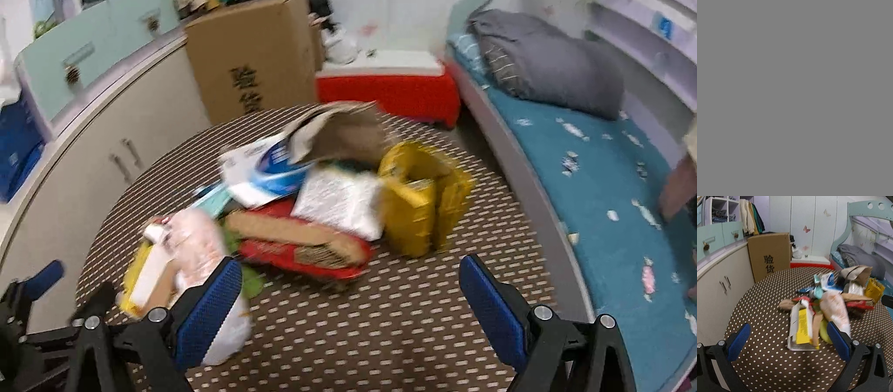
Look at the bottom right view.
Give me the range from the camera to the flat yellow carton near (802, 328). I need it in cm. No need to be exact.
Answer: 15
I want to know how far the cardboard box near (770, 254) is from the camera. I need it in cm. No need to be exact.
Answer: 89
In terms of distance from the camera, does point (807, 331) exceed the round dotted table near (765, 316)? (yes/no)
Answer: no
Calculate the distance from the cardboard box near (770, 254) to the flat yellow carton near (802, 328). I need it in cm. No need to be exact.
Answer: 92
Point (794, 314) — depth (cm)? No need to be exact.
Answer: 18
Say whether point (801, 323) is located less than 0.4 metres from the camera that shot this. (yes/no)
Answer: yes
